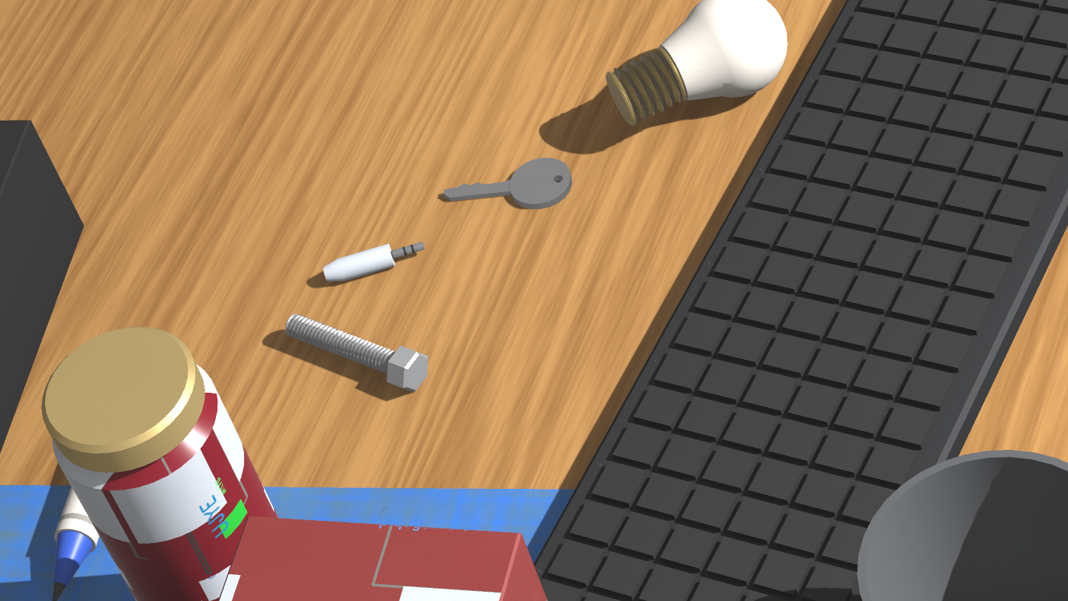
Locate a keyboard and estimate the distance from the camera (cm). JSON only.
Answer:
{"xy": [836, 313], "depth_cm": 116.2}

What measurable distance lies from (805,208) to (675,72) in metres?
0.09

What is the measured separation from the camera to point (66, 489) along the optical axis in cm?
121.2

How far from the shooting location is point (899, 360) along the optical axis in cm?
114.0

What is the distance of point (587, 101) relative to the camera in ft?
4.23

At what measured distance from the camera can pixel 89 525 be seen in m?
1.18

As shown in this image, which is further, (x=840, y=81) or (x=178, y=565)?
(x=840, y=81)

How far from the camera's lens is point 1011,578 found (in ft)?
3.44

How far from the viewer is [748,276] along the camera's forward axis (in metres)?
1.18

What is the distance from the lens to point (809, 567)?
108.7 centimetres

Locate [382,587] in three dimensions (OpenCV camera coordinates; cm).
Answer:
(-4.6, 8.7, 90.8)

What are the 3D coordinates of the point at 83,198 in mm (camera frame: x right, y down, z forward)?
(-199, -45, 1321)

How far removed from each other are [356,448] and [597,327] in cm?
10.8

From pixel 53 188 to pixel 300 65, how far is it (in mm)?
134

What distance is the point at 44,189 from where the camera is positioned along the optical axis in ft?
4.17

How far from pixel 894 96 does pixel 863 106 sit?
0.043 ft

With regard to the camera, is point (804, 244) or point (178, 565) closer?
point (178, 565)

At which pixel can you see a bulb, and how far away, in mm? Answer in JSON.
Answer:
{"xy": [704, 59], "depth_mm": 1242}

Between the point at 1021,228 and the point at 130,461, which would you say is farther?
the point at 1021,228
